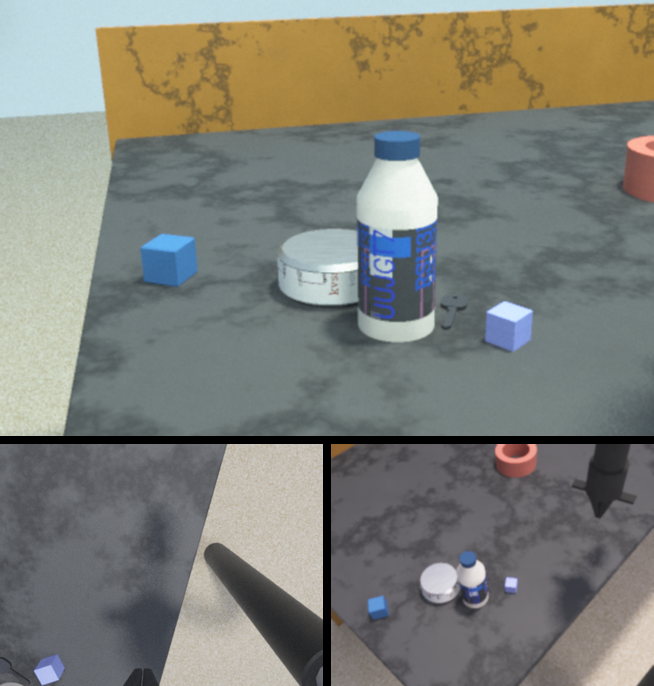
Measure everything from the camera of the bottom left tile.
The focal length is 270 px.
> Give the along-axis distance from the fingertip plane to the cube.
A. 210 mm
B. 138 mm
B. 138 mm
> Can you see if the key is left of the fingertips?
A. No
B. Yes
B. Yes
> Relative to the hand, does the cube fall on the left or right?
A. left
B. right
A. left
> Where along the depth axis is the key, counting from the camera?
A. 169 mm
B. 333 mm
B. 333 mm
